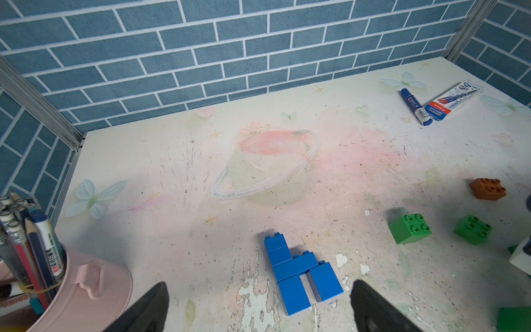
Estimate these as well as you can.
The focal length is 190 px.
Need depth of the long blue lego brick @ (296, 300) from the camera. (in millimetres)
245 mm.
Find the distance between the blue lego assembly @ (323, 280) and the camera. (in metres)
0.256 m.
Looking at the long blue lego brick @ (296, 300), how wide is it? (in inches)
My estimate is 1.3 in.
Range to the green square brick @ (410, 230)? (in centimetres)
27.8 cm, roughly.
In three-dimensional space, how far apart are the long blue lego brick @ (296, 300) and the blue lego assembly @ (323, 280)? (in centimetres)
It's about 4.5 cm.
